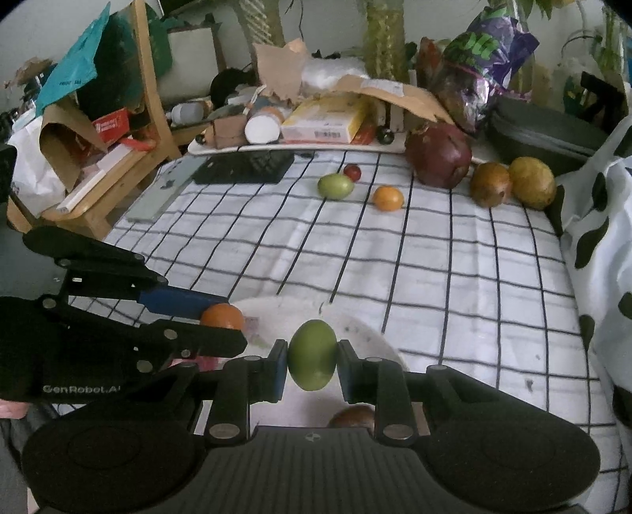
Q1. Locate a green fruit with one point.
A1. column 311, row 355

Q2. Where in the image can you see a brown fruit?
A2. column 352, row 417

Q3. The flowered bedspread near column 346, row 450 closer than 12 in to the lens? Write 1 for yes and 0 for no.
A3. no flowered bedspread in this image

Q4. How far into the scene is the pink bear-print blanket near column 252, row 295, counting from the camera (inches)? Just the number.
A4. no pink bear-print blanket in view

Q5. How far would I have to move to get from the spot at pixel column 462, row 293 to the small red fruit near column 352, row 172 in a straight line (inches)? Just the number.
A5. 7.5

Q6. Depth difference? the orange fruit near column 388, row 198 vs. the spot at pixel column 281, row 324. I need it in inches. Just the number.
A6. 2.7

